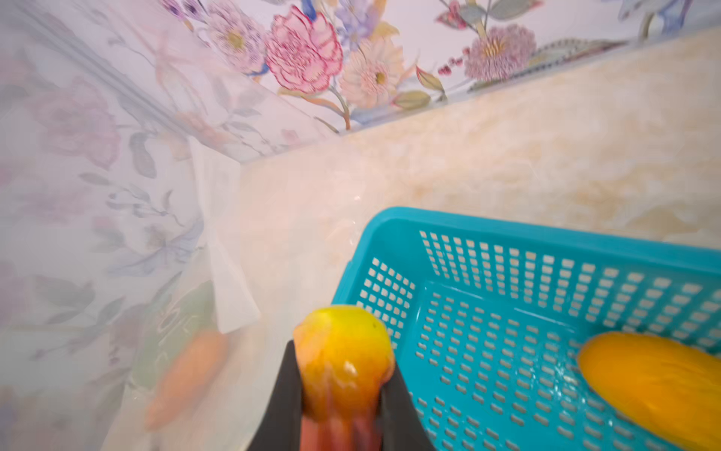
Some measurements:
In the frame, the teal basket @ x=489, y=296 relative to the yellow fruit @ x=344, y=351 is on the right.
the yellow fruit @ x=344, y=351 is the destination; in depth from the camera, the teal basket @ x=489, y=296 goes closer
